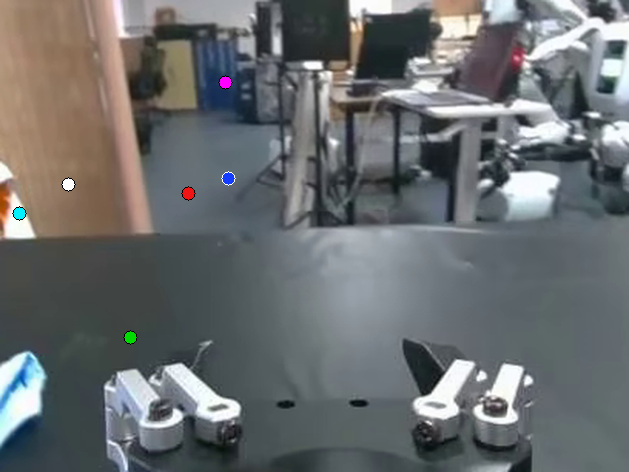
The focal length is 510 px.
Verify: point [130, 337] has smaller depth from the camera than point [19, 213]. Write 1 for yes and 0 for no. 1
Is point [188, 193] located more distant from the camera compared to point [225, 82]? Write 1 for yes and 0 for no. 0
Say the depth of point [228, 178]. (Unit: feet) 13.0 feet
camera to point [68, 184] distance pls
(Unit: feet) 6.3 feet
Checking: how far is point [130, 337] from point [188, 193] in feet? 10.9 feet
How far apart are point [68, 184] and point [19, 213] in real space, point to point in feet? 2.2 feet
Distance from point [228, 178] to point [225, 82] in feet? 9.3 feet
